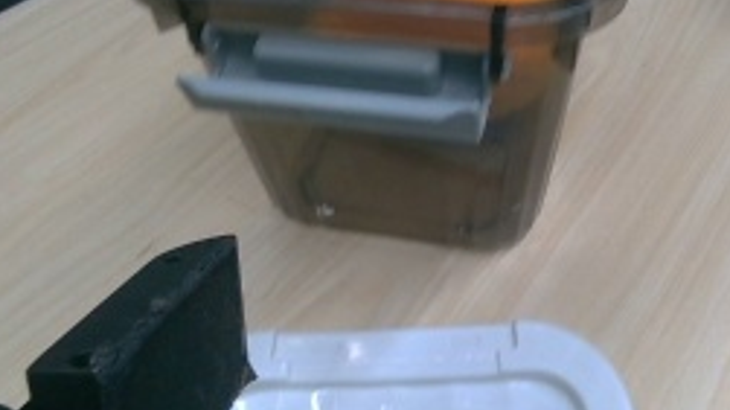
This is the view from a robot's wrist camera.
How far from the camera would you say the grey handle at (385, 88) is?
The camera is 19.1 centimetres from the grey handle at (385, 88).
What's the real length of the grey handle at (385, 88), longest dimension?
That's around 8.8 centimetres.
